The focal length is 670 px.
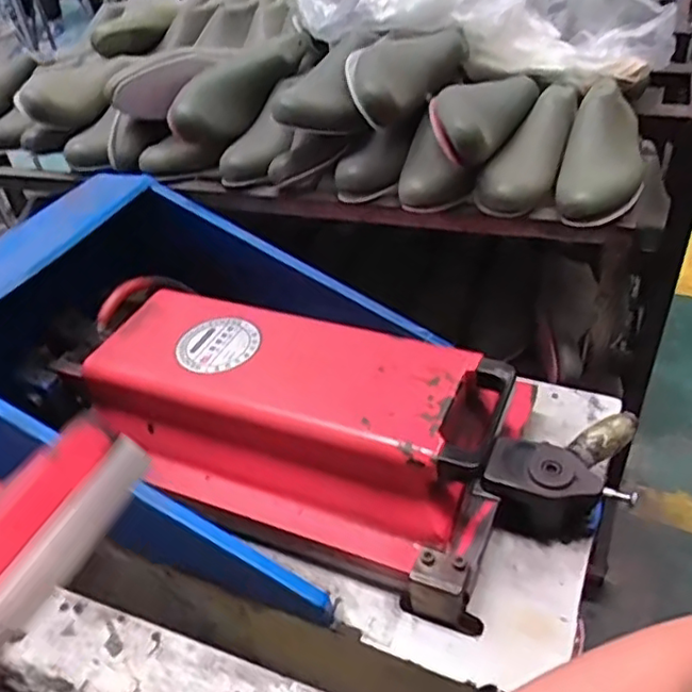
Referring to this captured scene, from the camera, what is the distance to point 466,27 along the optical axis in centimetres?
88.6

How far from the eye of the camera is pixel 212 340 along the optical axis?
0.77 meters

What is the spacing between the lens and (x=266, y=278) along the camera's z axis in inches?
37.06

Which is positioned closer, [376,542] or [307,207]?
[376,542]

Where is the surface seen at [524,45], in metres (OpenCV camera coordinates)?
(0.243, -0.409, 0.908)

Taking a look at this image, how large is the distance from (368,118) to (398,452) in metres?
0.40

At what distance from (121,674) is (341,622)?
0.21m

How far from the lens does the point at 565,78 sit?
91.0cm

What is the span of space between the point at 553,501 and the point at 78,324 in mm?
631

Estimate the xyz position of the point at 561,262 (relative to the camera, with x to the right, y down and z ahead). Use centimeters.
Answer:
(33.4, -12.9, 103.4)

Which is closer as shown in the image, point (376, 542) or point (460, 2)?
point (376, 542)

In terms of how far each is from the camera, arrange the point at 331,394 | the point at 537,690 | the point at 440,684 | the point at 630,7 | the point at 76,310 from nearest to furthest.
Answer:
the point at 537,690
the point at 440,684
the point at 331,394
the point at 76,310
the point at 630,7

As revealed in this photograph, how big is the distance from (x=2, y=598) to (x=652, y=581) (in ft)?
5.15

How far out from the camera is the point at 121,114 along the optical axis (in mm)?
926

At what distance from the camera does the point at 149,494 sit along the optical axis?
0.63 meters

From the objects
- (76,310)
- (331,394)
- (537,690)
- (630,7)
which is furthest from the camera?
(630,7)

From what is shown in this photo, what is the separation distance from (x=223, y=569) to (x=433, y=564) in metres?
0.20

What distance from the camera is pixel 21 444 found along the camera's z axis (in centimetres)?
65.0

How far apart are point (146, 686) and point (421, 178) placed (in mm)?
606

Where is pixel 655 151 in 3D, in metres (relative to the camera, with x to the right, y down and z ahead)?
(0.491, -0.308, 1.058)

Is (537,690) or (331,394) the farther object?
(331,394)

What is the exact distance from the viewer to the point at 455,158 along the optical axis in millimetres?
753

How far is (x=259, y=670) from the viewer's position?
60.5 cm
